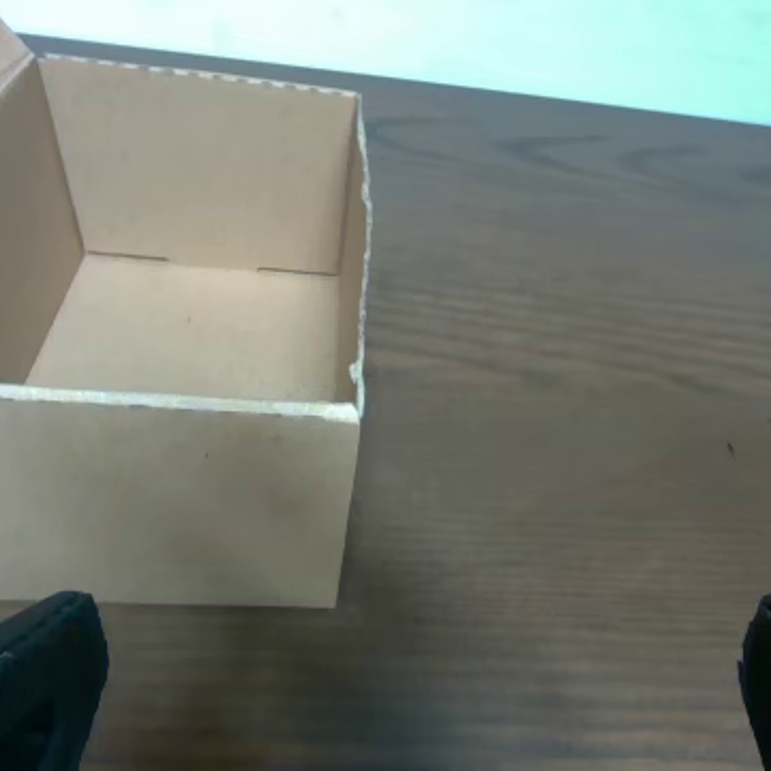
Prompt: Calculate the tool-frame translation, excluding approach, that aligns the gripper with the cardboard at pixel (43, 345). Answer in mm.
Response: The gripper should go 165 millimetres left and 46 millimetres down.

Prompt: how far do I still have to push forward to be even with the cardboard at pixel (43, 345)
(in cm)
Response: Close to 21.1 centimetres.

